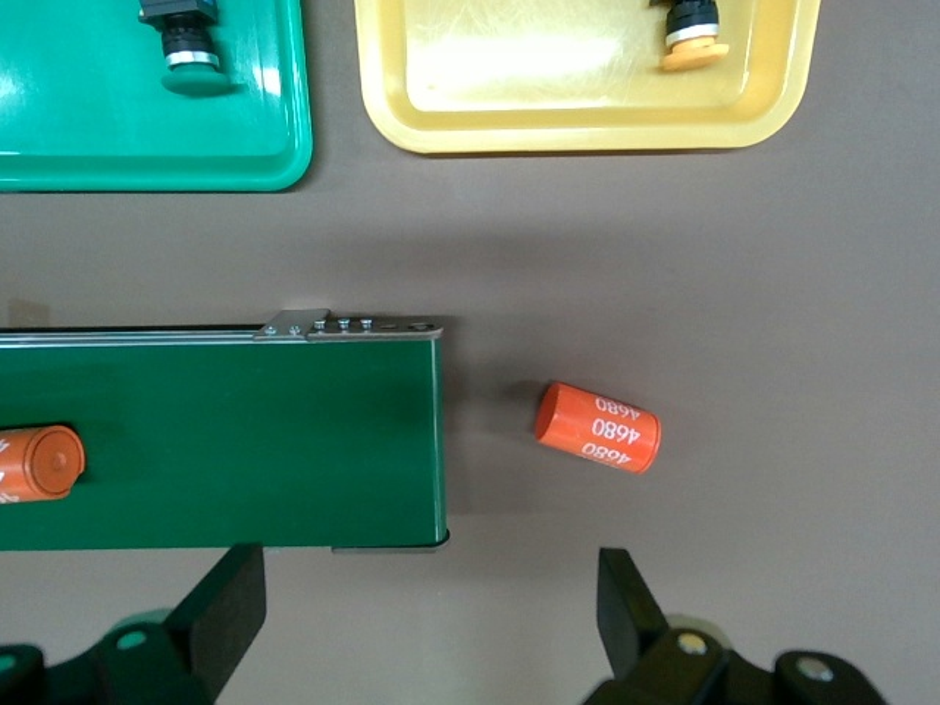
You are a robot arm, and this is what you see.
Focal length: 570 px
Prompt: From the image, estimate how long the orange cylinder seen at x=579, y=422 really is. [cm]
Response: 8.6 cm.

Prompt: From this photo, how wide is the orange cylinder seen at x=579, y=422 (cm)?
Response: 4.5 cm.

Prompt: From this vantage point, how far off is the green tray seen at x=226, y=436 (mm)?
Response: 366 mm.

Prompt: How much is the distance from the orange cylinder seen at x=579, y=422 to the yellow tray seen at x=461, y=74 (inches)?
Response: 9.5 in.

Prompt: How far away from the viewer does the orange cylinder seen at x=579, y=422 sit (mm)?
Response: 395 mm.

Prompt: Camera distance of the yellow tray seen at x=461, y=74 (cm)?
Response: 35.7 cm.

